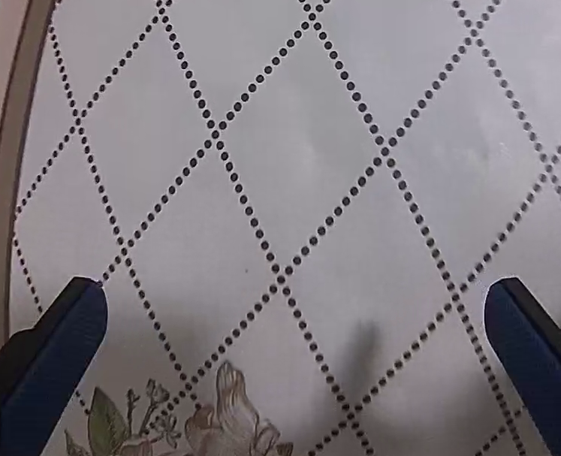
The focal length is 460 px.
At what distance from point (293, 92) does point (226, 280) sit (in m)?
0.080

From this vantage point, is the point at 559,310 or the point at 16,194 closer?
the point at 559,310

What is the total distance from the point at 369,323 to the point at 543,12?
0.151 meters

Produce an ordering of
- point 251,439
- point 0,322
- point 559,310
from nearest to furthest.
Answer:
point 559,310, point 251,439, point 0,322

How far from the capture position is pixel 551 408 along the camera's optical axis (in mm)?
77

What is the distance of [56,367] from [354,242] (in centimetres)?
11.9

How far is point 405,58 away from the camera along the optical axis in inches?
6.73

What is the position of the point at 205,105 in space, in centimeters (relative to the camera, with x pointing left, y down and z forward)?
(3.1, -5.0, 18.5)

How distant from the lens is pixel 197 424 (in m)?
0.188

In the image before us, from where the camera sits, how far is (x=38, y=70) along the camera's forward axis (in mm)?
199

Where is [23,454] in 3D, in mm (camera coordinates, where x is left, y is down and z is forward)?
(48, 45, 70)

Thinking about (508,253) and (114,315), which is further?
(114,315)

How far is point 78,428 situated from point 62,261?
8.4cm

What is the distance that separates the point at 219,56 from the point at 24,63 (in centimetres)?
10.9

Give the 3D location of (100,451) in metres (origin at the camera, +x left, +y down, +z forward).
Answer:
(0.087, 0.114, 0.197)

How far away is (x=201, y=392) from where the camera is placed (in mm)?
187

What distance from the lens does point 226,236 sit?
18.4cm

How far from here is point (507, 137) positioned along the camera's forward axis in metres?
0.165

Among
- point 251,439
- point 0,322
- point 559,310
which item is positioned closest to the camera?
point 559,310

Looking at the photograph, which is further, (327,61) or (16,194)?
(16,194)

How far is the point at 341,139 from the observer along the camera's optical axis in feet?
0.577

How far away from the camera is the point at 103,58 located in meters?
0.193

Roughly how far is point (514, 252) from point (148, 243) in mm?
149
